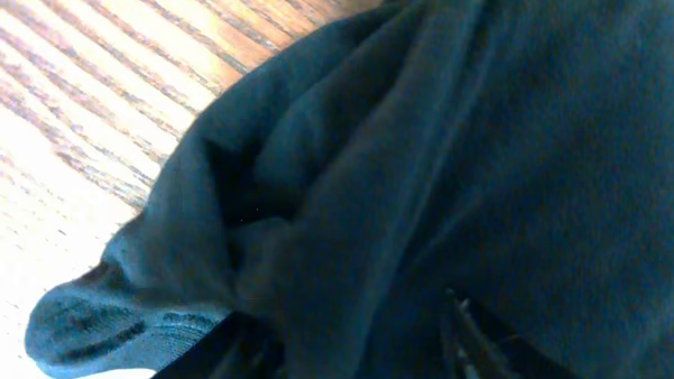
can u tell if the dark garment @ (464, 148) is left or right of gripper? Right
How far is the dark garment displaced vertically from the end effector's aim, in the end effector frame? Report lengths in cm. Up by 3.6 cm
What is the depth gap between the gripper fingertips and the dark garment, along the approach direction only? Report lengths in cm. 2.1 cm
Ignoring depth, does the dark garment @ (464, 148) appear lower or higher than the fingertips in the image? Higher
